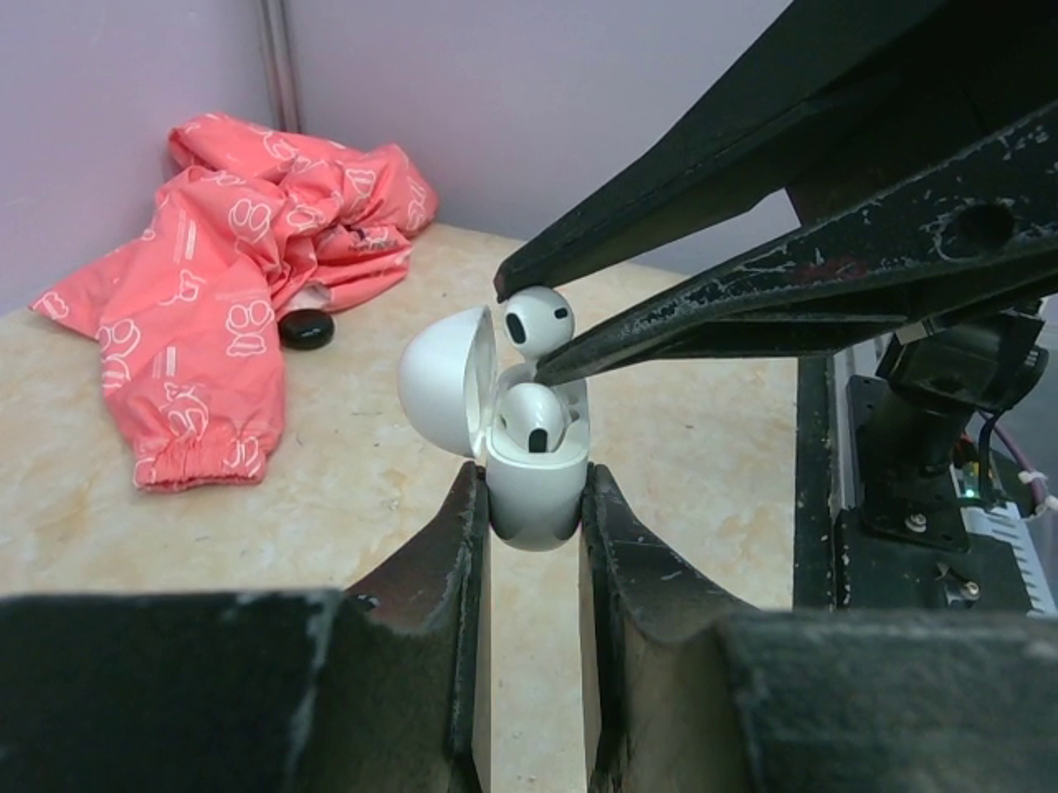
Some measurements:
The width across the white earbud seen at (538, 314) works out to 0.014 meters.
